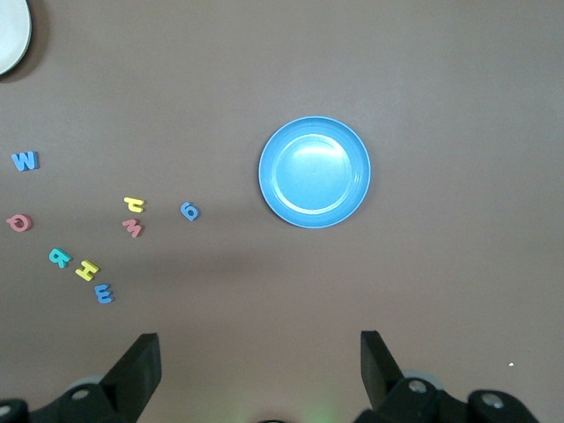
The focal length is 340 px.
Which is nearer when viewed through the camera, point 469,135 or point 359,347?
point 469,135

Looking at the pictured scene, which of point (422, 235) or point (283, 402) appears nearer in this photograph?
point (422, 235)

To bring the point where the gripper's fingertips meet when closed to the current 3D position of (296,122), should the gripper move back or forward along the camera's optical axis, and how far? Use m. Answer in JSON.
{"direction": "forward", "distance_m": 0.424}

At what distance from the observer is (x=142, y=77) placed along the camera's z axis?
59.4 centimetres

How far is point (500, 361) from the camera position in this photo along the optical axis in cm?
68.9

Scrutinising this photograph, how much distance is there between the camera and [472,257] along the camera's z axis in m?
0.652

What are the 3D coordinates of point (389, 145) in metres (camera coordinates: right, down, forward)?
(0.191, -0.122, 0.617)

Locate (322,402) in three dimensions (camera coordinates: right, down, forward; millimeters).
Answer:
(79, 392, 700)

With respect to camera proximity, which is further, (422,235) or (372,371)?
(422,235)

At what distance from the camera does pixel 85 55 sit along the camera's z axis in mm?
587

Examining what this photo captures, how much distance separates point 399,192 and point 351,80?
0.722 ft

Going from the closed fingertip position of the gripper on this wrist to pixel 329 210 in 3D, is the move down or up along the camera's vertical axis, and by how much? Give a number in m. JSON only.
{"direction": "up", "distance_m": 0.065}

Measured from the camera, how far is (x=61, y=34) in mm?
582

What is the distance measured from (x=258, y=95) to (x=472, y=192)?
0.433 m

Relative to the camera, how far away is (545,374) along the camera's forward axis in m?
0.695

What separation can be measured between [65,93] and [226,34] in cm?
30.4

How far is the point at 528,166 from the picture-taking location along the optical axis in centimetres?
62.5

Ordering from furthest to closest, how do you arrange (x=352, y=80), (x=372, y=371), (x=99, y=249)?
(x=99, y=249), (x=352, y=80), (x=372, y=371)

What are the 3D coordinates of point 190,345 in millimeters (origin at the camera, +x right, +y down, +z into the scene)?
(-185, 263, 675)

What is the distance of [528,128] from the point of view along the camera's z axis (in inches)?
24.20

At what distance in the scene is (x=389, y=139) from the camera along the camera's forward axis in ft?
2.019

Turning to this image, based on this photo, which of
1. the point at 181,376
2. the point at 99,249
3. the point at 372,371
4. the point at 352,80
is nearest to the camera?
the point at 372,371

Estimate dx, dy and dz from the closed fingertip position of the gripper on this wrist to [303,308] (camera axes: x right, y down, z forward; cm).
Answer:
(5.0, 12.8, 50.1)

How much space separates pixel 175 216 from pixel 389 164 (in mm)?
404

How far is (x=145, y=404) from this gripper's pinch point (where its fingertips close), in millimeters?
56

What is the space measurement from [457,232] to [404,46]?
0.353m

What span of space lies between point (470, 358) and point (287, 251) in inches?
17.13
